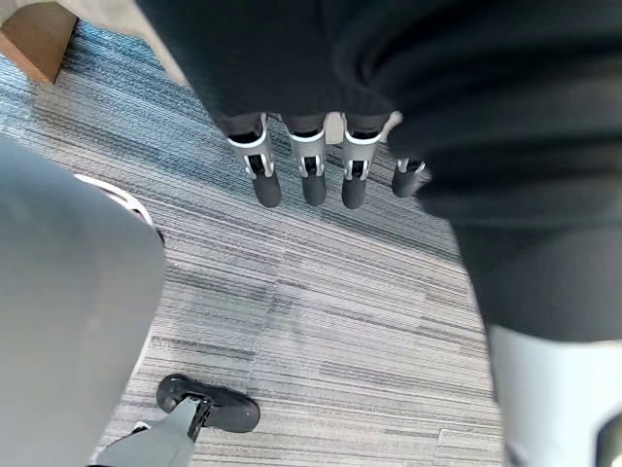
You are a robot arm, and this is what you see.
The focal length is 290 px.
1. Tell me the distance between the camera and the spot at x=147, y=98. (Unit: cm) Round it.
50
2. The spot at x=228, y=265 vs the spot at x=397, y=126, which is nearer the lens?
spot at x=397, y=126
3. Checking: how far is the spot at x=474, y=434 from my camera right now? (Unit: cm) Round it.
70
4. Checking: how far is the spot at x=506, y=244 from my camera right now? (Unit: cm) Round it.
6
